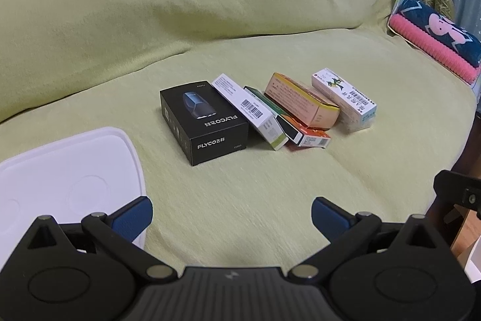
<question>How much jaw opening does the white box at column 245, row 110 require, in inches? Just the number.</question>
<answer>1.1</answer>
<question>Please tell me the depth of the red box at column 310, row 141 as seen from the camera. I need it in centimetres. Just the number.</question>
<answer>33.6</answer>
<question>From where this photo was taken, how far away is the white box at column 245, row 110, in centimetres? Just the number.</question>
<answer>30.3</answer>
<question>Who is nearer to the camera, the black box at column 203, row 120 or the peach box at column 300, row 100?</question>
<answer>black box</answer>
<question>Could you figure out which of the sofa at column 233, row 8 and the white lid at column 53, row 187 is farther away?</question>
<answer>sofa</answer>
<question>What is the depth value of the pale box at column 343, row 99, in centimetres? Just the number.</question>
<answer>35.7</answer>
